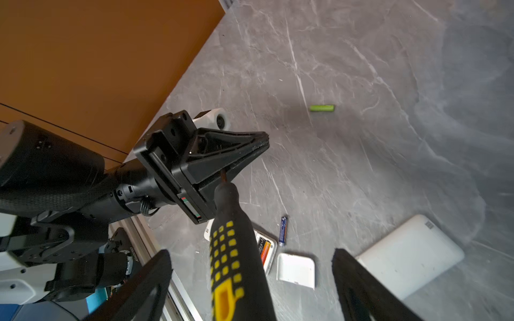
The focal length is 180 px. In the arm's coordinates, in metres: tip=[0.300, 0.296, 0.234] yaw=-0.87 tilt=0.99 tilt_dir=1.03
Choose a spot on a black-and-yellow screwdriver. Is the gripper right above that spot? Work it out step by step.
Black-and-yellow screwdriver: at (233, 250)
Spot straight below the gripper: (249, 258)
Offset right in the image ≈ -0.003 m
Offset up in the image ≈ 0.004 m
Image right, in the arm's axes = (cos(yaw), sin(yaw)) = (cos(-0.87), sin(-0.87)) = (0.645, -0.764)
Image up, in the arm's axes = (-sin(yaw), cos(yaw)) = (0.764, 0.645)
Move = offset right * image right + offset up * image up = -0.003 * (0.645, -0.764) + 0.004 * (0.764, 0.645) = (0.001, 0.005) m
New position = tip + move = (0.300, 0.296) + (0.001, 0.005) = (0.301, 0.301) m
Distance to move = sqrt(0.001^2 + 0.005^2) = 0.005 m
Lined up (within 0.02 m)? 0.005 < 0.02, so yes
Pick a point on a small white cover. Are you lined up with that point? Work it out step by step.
Small white cover: at (296, 269)
Spot straight below the gripper: (249, 258)
Offset right in the image ≈ -0.028 m (measured parallel to the ground, though from here the point appears right of the landing spot)
Offset up in the image ≈ -0.024 m
Image right, in the arm's axes = (cos(yaw), sin(yaw)) = (cos(-0.87), sin(-0.87)) = (0.645, -0.764)
Image up, in the arm's axes = (-sin(yaw), cos(yaw)) = (0.764, 0.645)
Move = offset right * image right + offset up * image up = -0.028 * (0.645, -0.764) + (-0.024) * (0.764, 0.645) = (-0.036, 0.006) m
New position = tip + move = (0.300, 0.296) + (-0.036, 0.006) = (0.264, 0.302) m
Distance to move = sqrt((-0.036)^2 + 0.006^2) = 0.036 m
Lined up (within 0.02 m)? 0.036 >= 0.02, so no
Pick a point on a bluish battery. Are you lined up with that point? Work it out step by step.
Bluish battery: at (283, 230)
Spot straight below the gripper: (249, 258)
Offset right in the image ≈ -0.041 m (measured parallel to the ground, though from here the point appears right of the landing spot)
Offset up in the image ≈ 0.028 m
Image right, in the arm's axes = (cos(yaw), sin(yaw)) = (cos(-0.87), sin(-0.87)) = (0.645, -0.764)
Image up, in the arm's axes = (-sin(yaw), cos(yaw)) = (0.764, 0.645)
Move = offset right * image right + offset up * image up = -0.041 * (0.645, -0.764) + 0.028 * (0.764, 0.645) = (-0.005, 0.049) m
New position = tip + move = (0.300, 0.296) + (-0.005, 0.049) = (0.295, 0.345) m
Distance to move = sqrt((-0.005)^2 + 0.049^2) = 0.049 m
Lined up (within 0.02 m)? 0.049 >= 0.02, so no
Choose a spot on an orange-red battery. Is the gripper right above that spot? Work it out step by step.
Orange-red battery: at (265, 251)
Spot straight below the gripper: (249, 258)
Offset right in the image ≈ -0.072 m (measured parallel to the ground, though from here the point appears right of the landing spot)
Offset up in the image ≈ 0.000 m
Image right, in the arm's axes = (cos(yaw), sin(yaw)) = (cos(-0.87), sin(-0.87)) = (0.645, -0.764)
Image up, in the arm's axes = (-sin(yaw), cos(yaw)) = (0.764, 0.645)
Move = offset right * image right + offset up * image up = -0.072 * (0.645, -0.764) + 0.000 * (0.764, 0.645) = (-0.046, 0.055) m
New position = tip + move = (0.300, 0.296) + (-0.046, 0.055) = (0.254, 0.351) m
Distance to move = sqrt((-0.046)^2 + 0.055^2) = 0.072 m
Lined up (within 0.02 m)? 0.072 >= 0.02, so no
